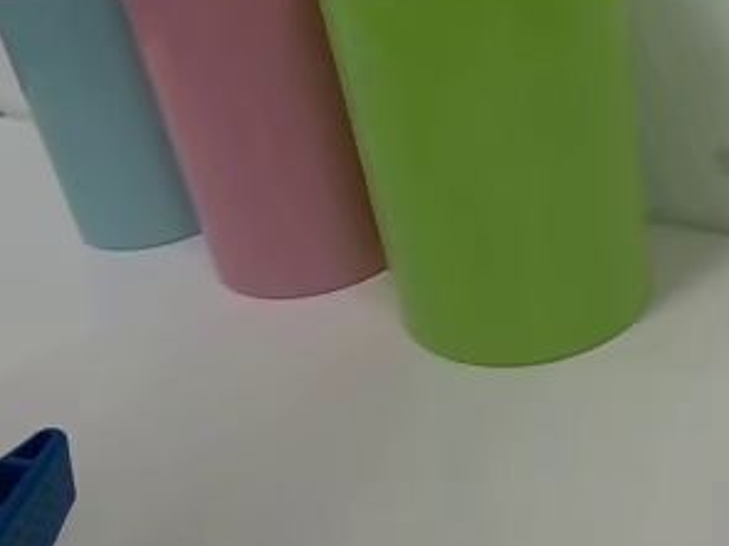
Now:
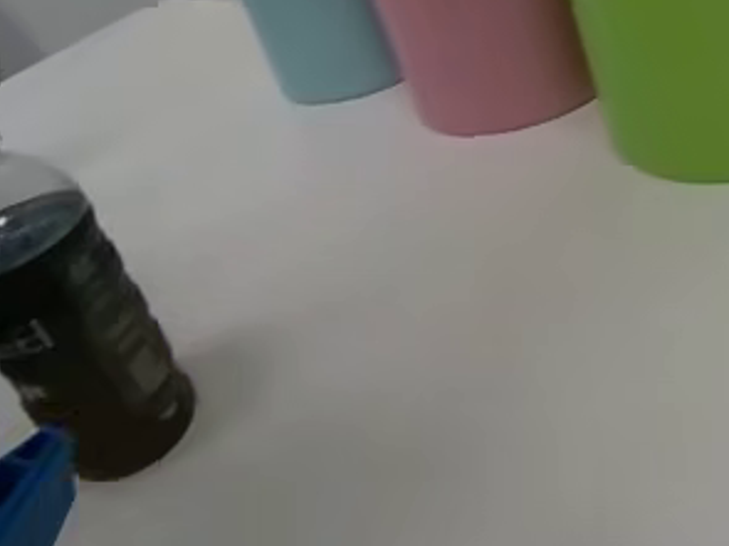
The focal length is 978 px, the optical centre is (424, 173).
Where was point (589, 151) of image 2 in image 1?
[382, 324]
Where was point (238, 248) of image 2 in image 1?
[16, 414]
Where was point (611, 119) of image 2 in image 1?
[403, 296]
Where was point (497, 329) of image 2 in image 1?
[279, 520]
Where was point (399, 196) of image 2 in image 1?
[190, 362]
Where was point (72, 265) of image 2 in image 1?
out of view
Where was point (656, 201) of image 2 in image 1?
[442, 382]
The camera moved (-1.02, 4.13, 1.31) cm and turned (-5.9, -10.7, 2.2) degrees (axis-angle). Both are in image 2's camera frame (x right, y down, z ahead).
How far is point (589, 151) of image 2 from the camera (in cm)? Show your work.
In image 1: (382, 324)
Lens distortion: small
Corrected for the turn = (382, 324) rotated by (5.9, 10.7, -2.2) degrees = (569, 221)
Shift in y = 221 − 151 = 70 px
Pixels from centre = 221 − 173 = 48 px
Depth = (focal length × move down − pixels from centre × move ahead) ÷ shift = (978 × 4.13 − 48 × 1.31) ÷ 70 = (4039.14 − 62.88) ÷ 70 = 3976.26 ÷ 70 = 56.8 cm
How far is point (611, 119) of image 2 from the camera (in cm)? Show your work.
In image 1: (403, 296)
Lens distortion: small
Corrected for the turn = (403, 296) rotated by (5.9, 10.7, -2.2) degrees = (590, 193)
Shift in y = 193 − 119 = 74 px
Pixels from centre = 193 − 173 = 20 px
Depth = (focal length × move down − pixels from centre × move ahead) ÷ shift = (978 × 4.13 − 20 × 1.31) ÷ 74 = (4039.14 − 26.2) ÷ 74 = 4012.94 ÷ 74 = 54.2 cm
